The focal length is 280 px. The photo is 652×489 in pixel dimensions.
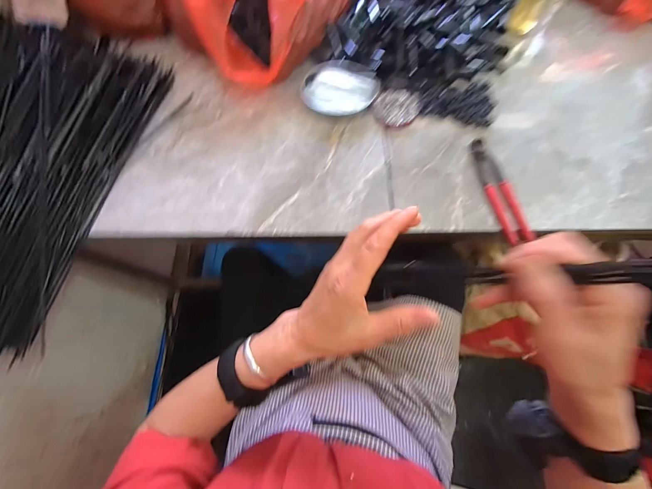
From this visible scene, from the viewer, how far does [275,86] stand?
55.1cm

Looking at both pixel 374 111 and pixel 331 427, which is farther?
pixel 374 111

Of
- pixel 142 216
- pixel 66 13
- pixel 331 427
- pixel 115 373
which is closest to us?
pixel 331 427

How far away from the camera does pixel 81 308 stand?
664mm

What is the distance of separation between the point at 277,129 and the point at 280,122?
0.71 inches

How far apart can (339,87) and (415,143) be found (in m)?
0.17

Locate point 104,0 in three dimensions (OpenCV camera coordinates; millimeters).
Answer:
(-385, -425, 492)

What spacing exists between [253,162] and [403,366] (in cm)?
46.3

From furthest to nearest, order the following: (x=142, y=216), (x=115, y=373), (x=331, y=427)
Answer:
(x=115, y=373) → (x=142, y=216) → (x=331, y=427)

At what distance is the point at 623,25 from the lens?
2.025 feet

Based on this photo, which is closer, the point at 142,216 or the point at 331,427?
the point at 331,427

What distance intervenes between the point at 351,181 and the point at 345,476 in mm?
397

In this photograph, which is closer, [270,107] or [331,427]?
[331,427]

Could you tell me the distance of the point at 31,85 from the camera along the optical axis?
18.29 inches

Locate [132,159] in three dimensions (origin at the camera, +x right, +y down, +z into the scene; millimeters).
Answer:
(-335, -147, 490)

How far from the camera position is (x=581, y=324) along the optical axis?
193mm

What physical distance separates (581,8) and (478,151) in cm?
47.9

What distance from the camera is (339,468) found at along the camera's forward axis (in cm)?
26.5

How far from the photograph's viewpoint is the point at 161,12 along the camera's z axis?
21.61 inches

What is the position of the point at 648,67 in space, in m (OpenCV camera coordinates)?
(0.677, -0.370, 0.593)

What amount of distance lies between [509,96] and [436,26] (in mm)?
196

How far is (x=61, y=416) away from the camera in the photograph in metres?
0.62

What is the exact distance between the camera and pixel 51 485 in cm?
58.2
